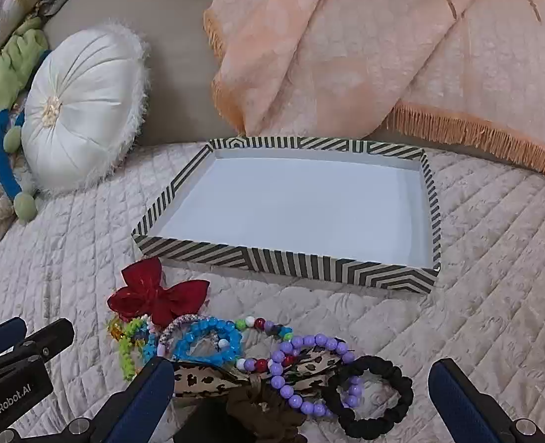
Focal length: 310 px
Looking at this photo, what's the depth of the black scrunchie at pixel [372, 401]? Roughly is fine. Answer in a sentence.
The depth is 187 mm.
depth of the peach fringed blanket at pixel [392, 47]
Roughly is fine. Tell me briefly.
About 379 mm from the camera.
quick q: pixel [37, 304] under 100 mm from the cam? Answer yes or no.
no
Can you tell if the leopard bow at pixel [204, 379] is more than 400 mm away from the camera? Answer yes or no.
no
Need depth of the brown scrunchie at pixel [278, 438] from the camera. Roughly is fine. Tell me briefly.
150 mm, roughly.
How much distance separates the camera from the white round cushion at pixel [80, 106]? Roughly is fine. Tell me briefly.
Depth: 478 mm.
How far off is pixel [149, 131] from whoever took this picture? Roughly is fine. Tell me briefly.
Approximately 658 mm.
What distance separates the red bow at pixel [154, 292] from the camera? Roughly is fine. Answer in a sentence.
The depth is 278 mm.
